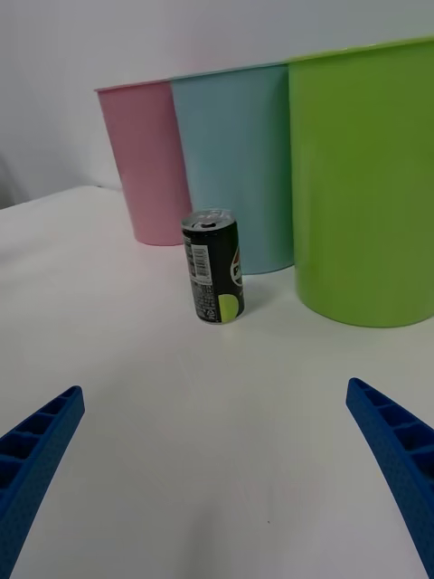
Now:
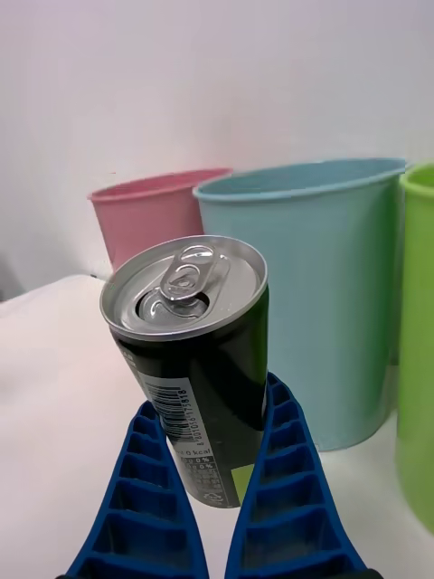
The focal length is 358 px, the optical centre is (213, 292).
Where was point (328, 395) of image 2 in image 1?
[255, 228]
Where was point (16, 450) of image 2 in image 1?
[40, 278]
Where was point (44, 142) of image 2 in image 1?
[56, 57]
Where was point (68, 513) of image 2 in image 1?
[77, 302]
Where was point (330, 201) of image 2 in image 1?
[249, 76]
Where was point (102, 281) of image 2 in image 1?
[107, 190]
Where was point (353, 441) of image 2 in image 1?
[275, 268]
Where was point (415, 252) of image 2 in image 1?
[292, 105]
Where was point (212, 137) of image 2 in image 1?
[195, 50]
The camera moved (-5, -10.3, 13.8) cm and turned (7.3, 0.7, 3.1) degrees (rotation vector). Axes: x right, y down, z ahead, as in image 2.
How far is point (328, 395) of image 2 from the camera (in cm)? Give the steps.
Match in image 1: (255, 228)
Lens distortion: small
Without the rotation = (255, 228) rotated by (-7.3, -0.7, -3.1) degrees = (248, 272)
Shift in y = 272 - 395 = -123 px
Pixels from centre = 272 - 292 = -20 px
Depth = (focal length * move down - pixels from centre * move ahead) / shift = (358 * (-10.3) - (-20) * 13.8) / (-123) = (-3687.4 - (-276)) / (-123) = -3411.4 / (-123) = 27.7 cm
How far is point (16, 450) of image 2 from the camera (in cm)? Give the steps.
Match in image 1: (40, 278)
Lens distortion: small
Without the rotation = (40, 278) rotated by (-7.3, -0.7, -3.1) degrees = (34, 333)
Shift in y = 333 - 450 = -117 px
Pixels from centre = 333 - 292 = 41 px
Depth = (focal length * move down - pixels from centre * move ahead) / shift = (358 * (-10.3) - 41 * 13.8) / (-117) = (-3687.4 - 565.8) / (-117) = -4253.2 / (-117) = 36.4 cm
